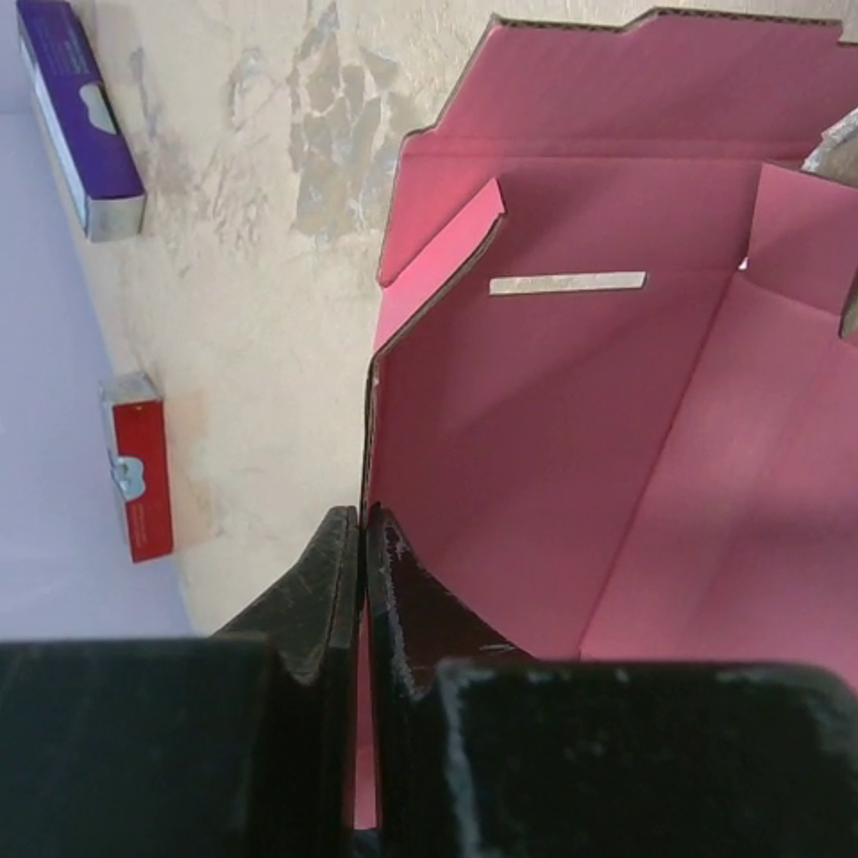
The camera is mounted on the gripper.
Question: To push the purple carton at (x=93, y=156) off the farther of the photo's left and right edges, which side of it do I poke, left or right? Format: JSON
Answer: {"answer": "left"}

Question: Suppose a robot must pull the purple carton at (x=93, y=156), not push it, so it ends up further off-centre in the image. Which side of the purple carton at (x=93, y=156) should the gripper hold, left or right? Format: JSON
Answer: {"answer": "left"}

